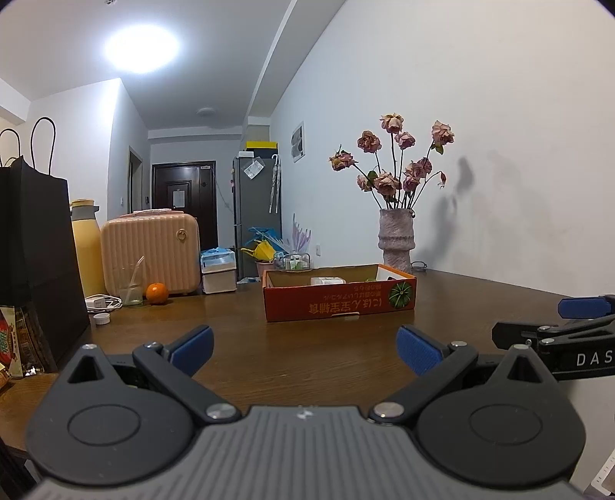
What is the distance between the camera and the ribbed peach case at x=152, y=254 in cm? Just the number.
72.4
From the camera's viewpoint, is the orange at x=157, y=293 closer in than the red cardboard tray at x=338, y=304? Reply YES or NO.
NO
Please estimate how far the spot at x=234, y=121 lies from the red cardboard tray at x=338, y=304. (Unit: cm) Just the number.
449.6
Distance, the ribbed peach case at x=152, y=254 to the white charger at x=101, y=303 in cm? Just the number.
20.5
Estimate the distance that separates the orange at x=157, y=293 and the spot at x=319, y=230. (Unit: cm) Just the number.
175.6
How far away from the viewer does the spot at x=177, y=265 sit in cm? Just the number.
75.4
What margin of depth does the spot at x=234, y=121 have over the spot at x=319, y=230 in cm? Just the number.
189.9
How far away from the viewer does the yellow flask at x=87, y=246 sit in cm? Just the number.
65.1
